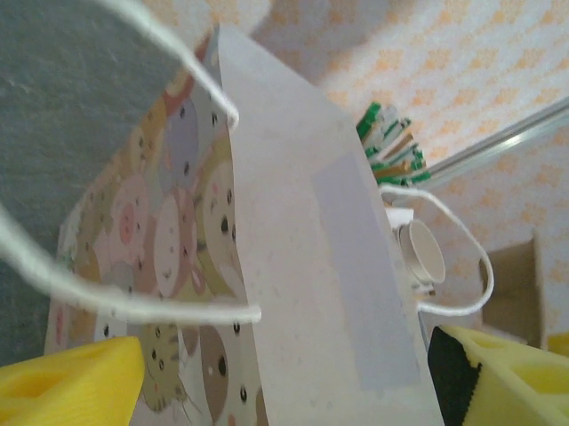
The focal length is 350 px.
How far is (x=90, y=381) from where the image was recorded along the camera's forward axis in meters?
0.071

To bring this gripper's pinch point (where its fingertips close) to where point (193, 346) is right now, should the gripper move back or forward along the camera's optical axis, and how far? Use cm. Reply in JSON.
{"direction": "forward", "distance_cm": 4.7}

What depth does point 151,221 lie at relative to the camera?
189mm

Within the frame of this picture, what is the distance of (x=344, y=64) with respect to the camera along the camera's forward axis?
2.120 ft

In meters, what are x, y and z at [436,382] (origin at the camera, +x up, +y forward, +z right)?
(-0.043, 0.088, 0.040)

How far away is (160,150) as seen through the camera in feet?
0.644

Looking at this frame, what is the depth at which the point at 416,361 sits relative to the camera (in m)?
0.190

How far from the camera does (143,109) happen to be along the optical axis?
0.472m

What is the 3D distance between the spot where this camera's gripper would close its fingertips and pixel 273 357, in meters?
0.187

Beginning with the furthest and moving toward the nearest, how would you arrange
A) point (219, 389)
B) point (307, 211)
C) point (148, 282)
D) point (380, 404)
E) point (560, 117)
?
point (560, 117) > point (307, 211) > point (380, 404) > point (148, 282) > point (219, 389)

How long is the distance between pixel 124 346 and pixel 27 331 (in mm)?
271

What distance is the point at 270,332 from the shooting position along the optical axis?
10.73 inches

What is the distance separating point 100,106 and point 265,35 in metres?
0.300

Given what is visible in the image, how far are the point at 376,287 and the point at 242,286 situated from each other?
0.123 meters

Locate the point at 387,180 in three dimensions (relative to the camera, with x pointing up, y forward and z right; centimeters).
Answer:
(4.2, 44.4, 13.6)

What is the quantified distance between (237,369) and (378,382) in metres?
0.121

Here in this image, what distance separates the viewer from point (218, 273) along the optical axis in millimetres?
133

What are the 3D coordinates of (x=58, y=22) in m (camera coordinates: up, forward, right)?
(0.238, 0.430, -0.276)

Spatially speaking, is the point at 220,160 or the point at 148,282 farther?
the point at 148,282

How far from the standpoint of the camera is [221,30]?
0.562 feet

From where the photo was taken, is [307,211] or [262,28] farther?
[262,28]

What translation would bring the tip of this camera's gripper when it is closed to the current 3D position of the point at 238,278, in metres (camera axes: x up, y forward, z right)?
(0.012, 0.029, -0.016)

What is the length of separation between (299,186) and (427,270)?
0.244 meters

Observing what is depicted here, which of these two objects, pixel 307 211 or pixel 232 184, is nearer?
pixel 232 184

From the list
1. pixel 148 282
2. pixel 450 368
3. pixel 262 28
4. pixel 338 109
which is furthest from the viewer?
pixel 262 28

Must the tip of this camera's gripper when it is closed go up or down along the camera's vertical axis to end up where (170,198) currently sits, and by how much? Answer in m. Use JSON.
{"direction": "up", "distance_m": 0.043}

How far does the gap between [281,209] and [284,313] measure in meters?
0.081
